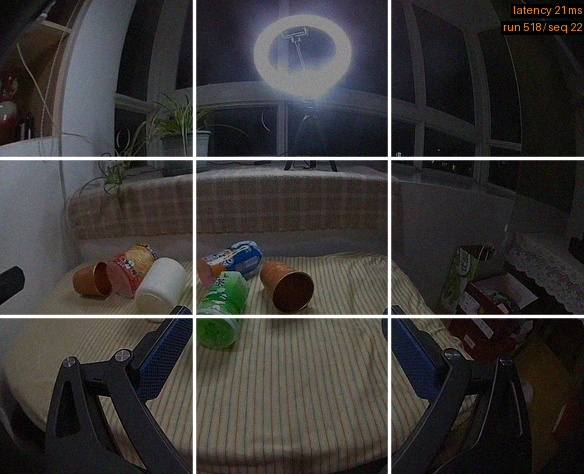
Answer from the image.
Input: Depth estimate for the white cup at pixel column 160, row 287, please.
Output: 0.285 meters
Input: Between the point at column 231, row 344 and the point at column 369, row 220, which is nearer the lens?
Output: the point at column 231, row 344
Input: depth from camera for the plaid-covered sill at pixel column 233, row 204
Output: 0.468 meters
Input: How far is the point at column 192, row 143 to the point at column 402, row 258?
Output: 0.654 meters
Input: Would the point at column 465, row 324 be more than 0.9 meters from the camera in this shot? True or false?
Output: false
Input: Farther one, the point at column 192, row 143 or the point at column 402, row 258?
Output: the point at column 402, row 258
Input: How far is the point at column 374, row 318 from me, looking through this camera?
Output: 0.314 meters
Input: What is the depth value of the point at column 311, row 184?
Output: 0.470 meters
